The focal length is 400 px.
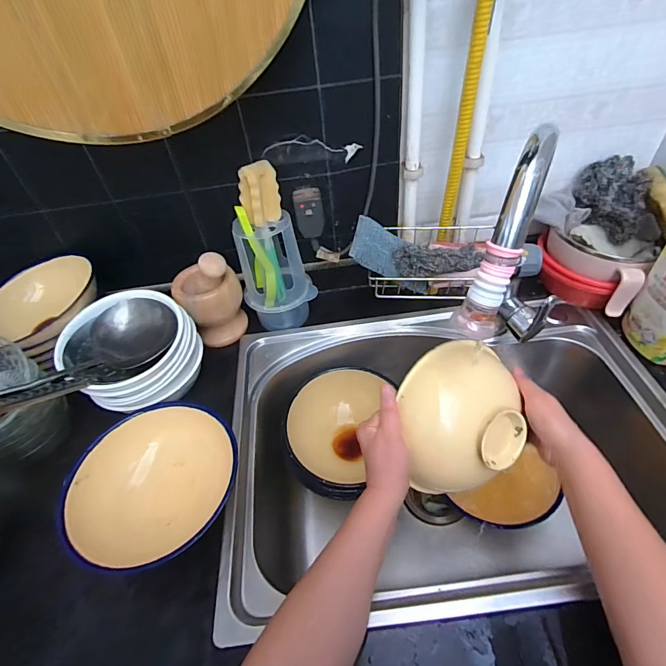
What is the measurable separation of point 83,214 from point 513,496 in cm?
78.9

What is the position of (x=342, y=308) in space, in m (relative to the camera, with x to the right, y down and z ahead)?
(0.018, -0.047, 0.765)

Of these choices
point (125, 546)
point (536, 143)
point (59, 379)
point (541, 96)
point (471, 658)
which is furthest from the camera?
point (541, 96)

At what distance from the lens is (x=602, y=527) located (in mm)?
357

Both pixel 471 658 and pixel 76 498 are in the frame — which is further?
pixel 76 498

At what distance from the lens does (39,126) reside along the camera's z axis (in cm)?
39.6

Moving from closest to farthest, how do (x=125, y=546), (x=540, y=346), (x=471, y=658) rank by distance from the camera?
(x=471, y=658) < (x=125, y=546) < (x=540, y=346)

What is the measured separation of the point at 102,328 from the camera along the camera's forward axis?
1.815ft

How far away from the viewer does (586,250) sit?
1.957 feet

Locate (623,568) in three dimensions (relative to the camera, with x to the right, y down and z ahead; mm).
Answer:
(242, 196, 331)

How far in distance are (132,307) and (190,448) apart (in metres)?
0.22

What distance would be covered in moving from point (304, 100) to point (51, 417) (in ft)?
1.75

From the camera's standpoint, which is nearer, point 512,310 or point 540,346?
point 512,310

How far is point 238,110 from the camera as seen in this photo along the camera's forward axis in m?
0.53

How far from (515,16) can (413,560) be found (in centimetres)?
73.7

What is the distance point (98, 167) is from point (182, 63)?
0.815ft

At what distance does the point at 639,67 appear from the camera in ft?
1.78

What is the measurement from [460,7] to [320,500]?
0.69 metres

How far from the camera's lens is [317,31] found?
481 mm

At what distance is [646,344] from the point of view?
0.56 m

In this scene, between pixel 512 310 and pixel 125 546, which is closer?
pixel 125 546

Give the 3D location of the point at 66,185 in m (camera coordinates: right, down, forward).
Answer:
(-0.397, -0.219, 0.591)

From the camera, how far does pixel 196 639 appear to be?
0.40 metres
